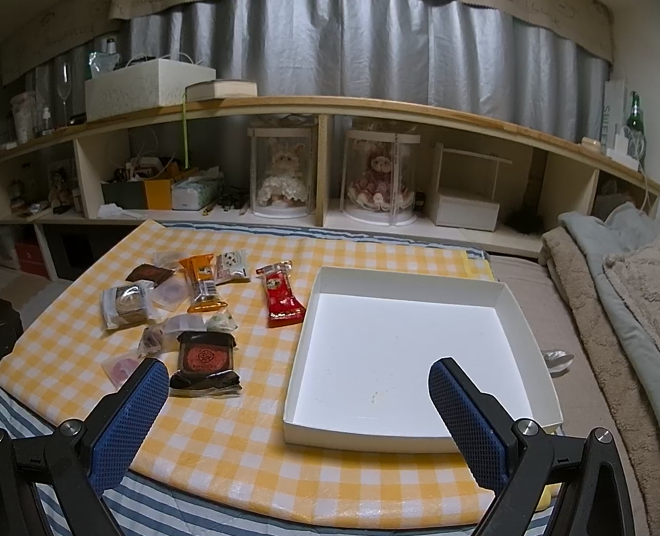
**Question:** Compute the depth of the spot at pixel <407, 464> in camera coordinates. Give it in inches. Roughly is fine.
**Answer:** It's roughly 10 in from the lens.

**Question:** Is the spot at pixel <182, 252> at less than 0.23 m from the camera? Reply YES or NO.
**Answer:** NO

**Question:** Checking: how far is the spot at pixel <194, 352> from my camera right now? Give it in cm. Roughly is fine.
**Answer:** 34 cm from the camera.

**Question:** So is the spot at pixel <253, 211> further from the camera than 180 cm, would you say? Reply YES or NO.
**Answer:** NO

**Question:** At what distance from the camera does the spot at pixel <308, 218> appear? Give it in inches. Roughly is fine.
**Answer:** Estimated at 28 in.

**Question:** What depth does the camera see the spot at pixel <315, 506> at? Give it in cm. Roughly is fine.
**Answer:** Roughly 22 cm.

